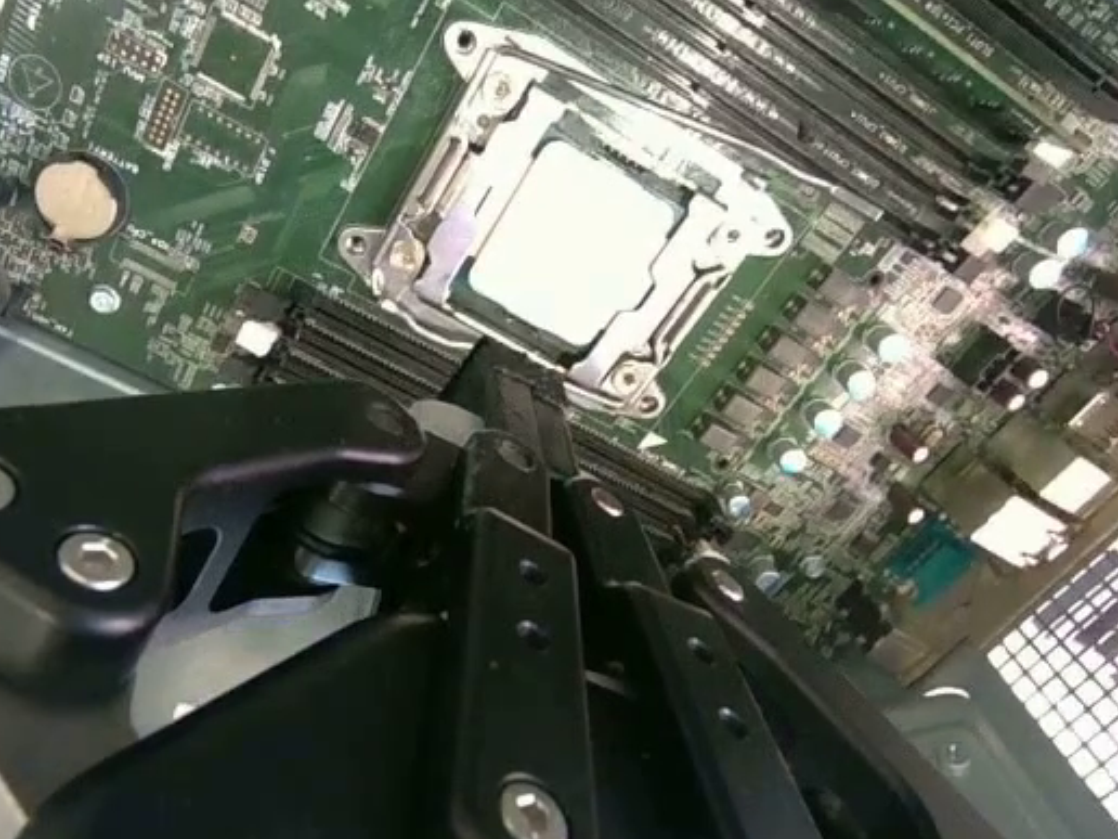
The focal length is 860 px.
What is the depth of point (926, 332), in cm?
24.0
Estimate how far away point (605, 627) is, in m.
0.106
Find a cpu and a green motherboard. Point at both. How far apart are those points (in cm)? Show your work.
Cpu: pixel (570, 248), depth ~ 21.9 cm
Green motherboard: pixel (189, 59), depth ~ 20.4 cm
Offset in the image plane ~ 10.2 cm
Depth offset = 21.9 - 20.4 = 1.5 cm
Distance = sqrt(offset in the image plane**2 + depth offset**2) = sqrt(10.2**2 + 1.5**2) = 10.3 cm
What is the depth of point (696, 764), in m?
0.079
